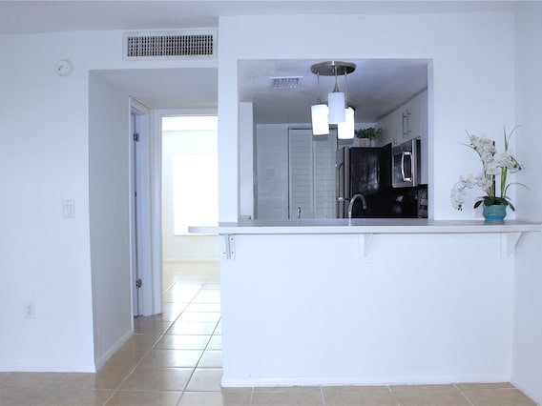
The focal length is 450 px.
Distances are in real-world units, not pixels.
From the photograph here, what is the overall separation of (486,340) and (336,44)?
75.5 inches

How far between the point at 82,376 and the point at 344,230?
190 cm

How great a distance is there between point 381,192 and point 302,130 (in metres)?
1.44

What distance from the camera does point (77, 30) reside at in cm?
286

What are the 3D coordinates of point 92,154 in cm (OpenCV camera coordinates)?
(-115, -31, 293)

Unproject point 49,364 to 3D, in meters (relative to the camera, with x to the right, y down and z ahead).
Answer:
(-1.43, 1.04, 2.93)

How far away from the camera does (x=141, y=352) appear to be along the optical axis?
330 centimetres

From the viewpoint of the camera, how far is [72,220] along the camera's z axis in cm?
289

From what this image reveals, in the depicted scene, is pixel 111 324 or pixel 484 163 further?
pixel 111 324

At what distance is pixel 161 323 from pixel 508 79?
10.7 feet

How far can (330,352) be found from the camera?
2.60 m

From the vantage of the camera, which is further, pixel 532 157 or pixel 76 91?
pixel 76 91

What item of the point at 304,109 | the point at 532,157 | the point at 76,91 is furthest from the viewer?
the point at 304,109

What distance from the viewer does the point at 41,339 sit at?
293cm

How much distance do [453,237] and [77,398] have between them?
2.30m

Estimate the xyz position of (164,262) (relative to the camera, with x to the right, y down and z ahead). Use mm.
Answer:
(-1781, 999, 7613)

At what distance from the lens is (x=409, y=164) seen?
12.3 ft

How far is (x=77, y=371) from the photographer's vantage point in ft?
9.56

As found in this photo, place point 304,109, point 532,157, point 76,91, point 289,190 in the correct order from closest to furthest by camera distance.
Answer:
1. point 532,157
2. point 76,91
3. point 304,109
4. point 289,190

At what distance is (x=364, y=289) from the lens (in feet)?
8.51

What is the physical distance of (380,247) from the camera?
259cm

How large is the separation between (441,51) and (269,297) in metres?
1.74

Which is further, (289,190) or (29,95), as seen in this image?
(289,190)
